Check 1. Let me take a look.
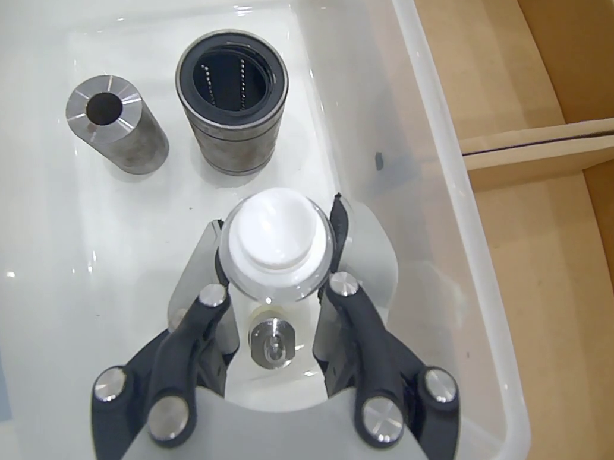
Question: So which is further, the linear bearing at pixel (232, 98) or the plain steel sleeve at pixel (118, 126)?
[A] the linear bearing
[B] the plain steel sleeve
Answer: [A]

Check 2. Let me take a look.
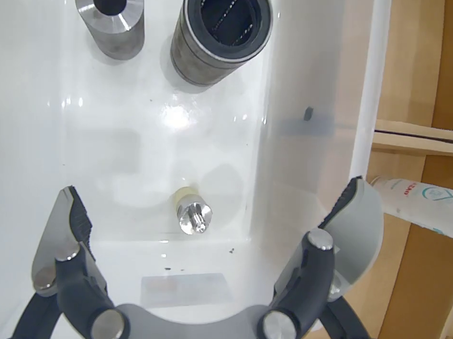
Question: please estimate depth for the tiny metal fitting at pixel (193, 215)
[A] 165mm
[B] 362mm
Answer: [A]

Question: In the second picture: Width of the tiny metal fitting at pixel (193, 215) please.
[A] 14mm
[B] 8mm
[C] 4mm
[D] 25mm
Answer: [D]

